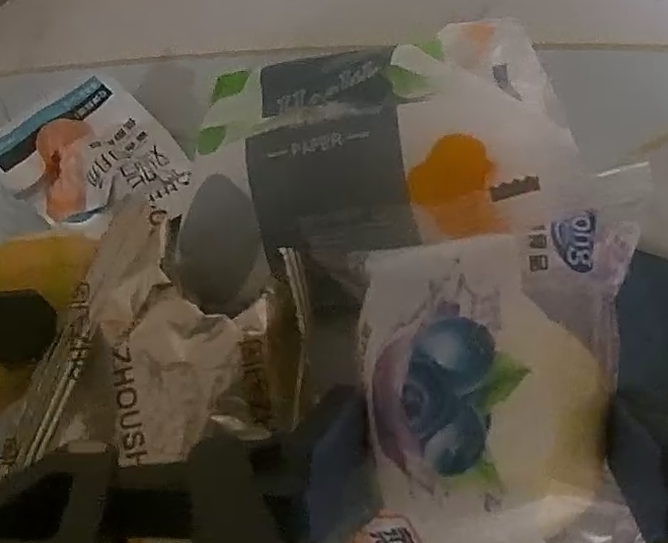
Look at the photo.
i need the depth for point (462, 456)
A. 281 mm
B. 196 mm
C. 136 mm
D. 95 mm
C
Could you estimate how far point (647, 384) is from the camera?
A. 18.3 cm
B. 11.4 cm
A
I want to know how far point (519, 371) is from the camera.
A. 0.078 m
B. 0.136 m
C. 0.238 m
B
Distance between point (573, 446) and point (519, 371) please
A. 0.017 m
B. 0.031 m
A
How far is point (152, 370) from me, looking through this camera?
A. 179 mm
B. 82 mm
A
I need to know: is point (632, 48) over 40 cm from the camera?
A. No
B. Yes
A
